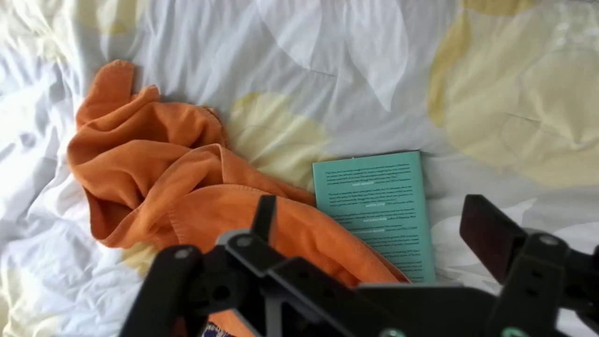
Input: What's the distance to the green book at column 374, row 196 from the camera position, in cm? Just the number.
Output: 51.2
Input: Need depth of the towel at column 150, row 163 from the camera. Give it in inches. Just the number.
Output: 21.5
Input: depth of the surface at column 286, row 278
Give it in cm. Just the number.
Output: 9.0
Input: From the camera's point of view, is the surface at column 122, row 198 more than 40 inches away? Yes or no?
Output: no
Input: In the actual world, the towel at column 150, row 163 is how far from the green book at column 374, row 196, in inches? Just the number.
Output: 13.9
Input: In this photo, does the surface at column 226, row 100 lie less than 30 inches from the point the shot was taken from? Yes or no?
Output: yes
